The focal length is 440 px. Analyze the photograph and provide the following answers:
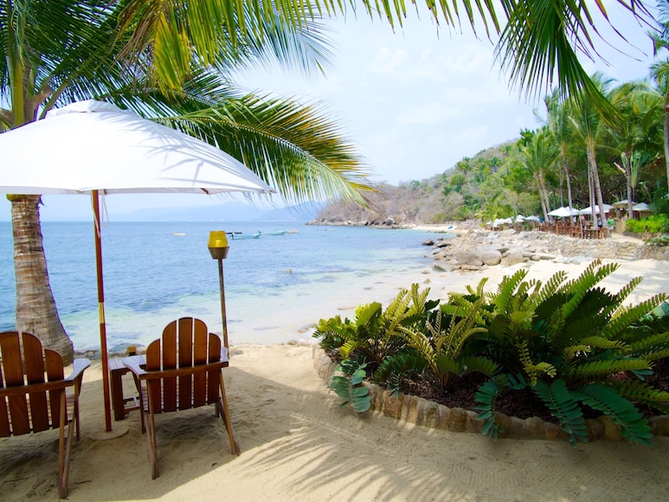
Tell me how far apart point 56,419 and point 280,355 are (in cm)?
287

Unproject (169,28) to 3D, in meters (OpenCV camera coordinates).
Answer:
(-1.08, -1.45, 2.88)

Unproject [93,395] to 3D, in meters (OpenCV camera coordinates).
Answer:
(-2.23, 1.33, 4.09)

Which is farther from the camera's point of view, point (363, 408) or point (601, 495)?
point (363, 408)

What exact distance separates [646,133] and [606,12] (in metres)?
26.2

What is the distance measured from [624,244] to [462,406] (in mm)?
17496

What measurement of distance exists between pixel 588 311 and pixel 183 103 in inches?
207

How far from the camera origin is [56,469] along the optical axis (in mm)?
2800

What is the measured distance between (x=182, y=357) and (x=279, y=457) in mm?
909

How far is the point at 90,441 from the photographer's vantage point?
3.09 metres

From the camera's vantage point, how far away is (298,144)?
5189 mm

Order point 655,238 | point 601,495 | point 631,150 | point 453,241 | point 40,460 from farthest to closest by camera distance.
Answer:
point 453,241, point 631,150, point 655,238, point 40,460, point 601,495

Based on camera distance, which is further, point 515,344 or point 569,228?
point 569,228

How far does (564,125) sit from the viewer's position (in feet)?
81.3

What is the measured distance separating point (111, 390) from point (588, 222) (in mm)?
26659

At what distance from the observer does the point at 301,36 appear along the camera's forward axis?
4.66 metres

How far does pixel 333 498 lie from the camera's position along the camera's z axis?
93.9 inches

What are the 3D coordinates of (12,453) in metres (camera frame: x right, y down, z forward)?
(-2.17, 1.37, 3.00)

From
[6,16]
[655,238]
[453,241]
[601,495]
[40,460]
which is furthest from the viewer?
[453,241]

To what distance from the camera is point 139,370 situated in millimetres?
2845

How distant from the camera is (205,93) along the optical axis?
5.93 m

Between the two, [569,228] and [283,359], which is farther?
[569,228]

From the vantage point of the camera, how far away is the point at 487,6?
1575 millimetres
